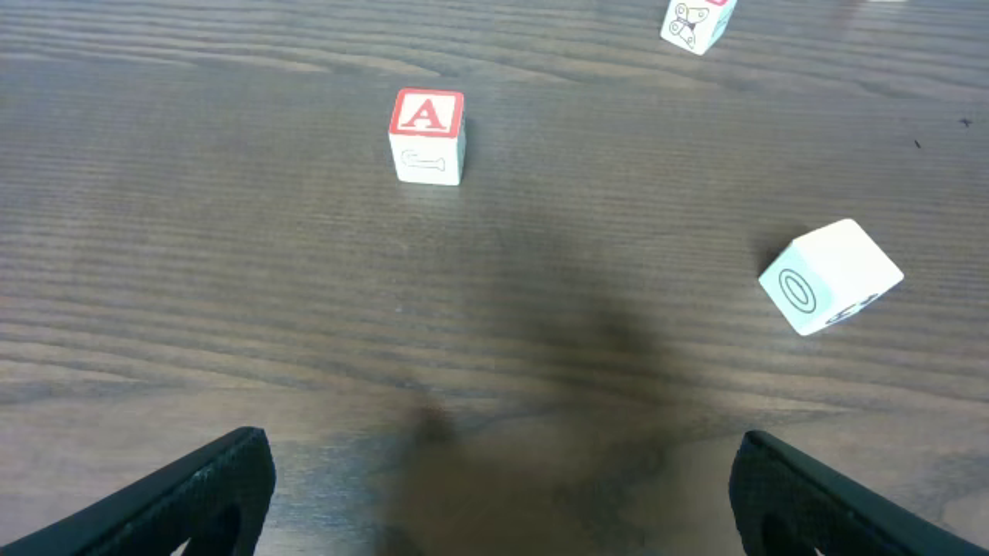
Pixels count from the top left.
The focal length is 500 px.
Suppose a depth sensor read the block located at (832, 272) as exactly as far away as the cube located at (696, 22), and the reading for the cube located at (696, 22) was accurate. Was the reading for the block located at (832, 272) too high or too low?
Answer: too high
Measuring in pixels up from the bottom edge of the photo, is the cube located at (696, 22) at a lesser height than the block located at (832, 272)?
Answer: no
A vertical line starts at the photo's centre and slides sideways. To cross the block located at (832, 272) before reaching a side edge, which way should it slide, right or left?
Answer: right
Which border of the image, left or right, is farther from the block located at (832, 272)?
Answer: left
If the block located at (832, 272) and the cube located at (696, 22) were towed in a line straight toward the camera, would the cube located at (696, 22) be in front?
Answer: no
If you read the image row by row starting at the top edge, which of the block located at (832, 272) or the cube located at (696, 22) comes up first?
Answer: the cube
